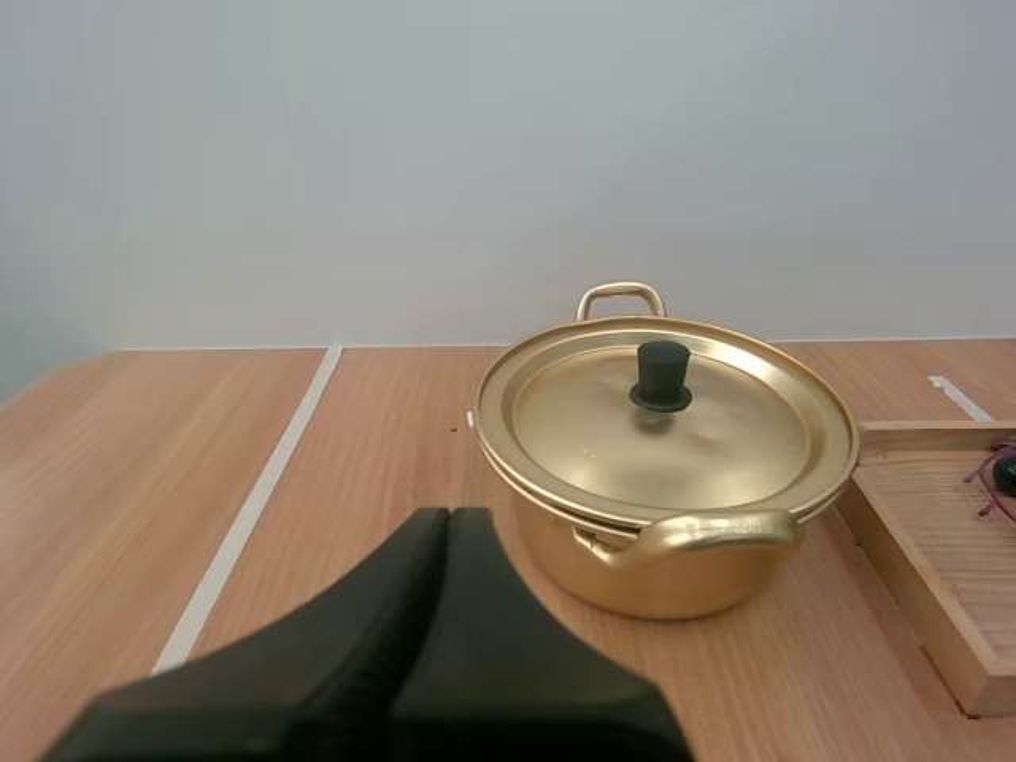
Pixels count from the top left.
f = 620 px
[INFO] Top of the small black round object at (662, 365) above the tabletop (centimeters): 9.8
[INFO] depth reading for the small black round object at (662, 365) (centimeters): 26.9
